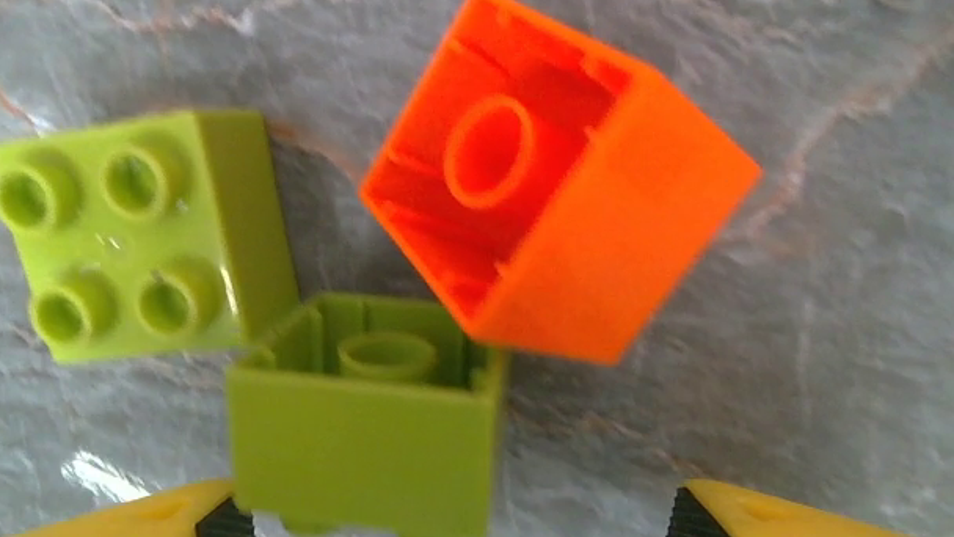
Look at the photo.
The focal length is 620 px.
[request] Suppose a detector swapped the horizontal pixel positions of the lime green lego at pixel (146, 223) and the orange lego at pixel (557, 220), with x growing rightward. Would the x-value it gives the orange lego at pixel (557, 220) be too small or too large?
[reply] too small
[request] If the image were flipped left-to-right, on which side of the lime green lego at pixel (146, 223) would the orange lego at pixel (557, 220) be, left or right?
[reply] left
